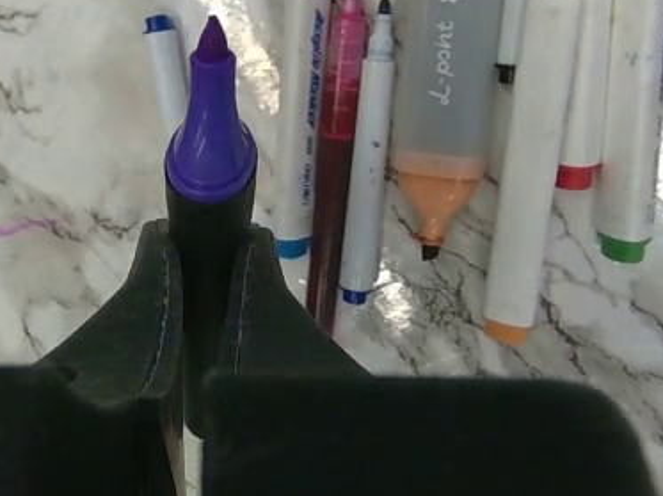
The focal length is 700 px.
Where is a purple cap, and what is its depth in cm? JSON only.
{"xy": [212, 155], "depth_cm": 11.8}
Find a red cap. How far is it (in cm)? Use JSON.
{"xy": [575, 178], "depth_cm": 17.3}
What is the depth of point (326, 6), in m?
0.194
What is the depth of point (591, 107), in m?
0.167
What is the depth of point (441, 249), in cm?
20.0
